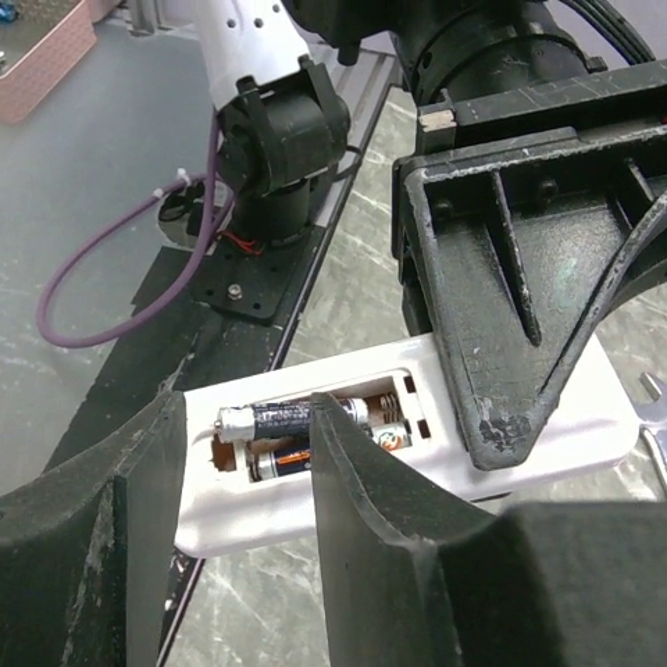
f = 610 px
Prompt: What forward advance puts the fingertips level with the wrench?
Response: ~150 millimeters

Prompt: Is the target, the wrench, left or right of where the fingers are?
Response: Right

